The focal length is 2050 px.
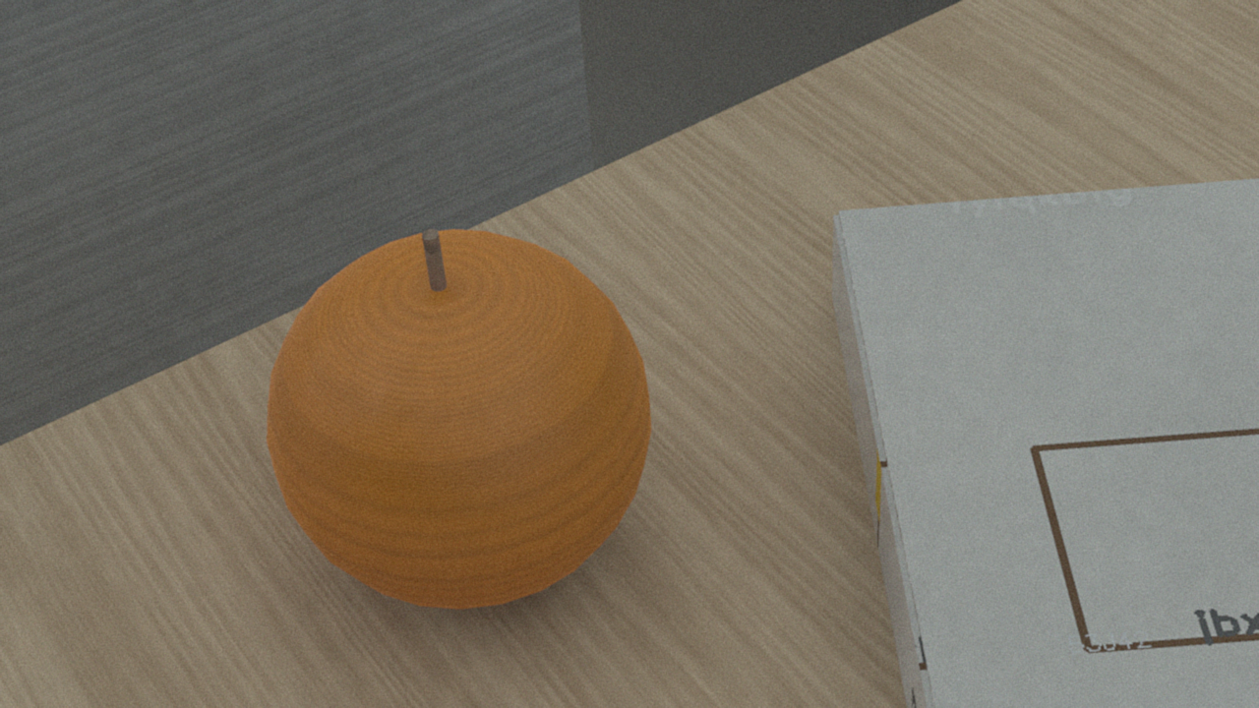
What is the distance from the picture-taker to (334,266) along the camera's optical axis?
0.787 meters

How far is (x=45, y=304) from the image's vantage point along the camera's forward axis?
71.9 cm

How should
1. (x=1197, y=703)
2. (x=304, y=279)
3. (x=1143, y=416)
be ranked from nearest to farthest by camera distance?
(x=1197, y=703), (x=1143, y=416), (x=304, y=279)

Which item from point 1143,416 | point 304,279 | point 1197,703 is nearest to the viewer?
point 1197,703

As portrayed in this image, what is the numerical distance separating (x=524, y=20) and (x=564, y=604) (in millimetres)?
468

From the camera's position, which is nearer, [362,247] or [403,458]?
[403,458]

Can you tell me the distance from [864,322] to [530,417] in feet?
0.244

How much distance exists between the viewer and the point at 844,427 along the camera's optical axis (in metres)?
0.361

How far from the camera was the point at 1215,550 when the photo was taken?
1.011 ft

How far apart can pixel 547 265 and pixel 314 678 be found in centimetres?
7.6

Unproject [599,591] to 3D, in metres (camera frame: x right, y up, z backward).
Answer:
(-0.005, -0.039, -0.337)

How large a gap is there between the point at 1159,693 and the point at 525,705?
96 millimetres

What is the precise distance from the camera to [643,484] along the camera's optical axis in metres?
0.353

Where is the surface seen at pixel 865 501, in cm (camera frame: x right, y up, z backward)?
(4.0, -2.5, -34.8)

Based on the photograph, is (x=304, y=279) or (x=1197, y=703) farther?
(x=304, y=279)

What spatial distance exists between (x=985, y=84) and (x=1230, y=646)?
16.9 centimetres

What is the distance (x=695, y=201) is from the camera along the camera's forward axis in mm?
409

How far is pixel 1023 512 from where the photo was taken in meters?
0.316

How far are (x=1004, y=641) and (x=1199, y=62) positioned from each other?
18.2 centimetres

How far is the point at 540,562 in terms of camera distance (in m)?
0.311

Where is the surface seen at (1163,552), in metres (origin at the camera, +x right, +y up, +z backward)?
(0.080, -0.030, -0.308)

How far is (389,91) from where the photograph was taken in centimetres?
75.4
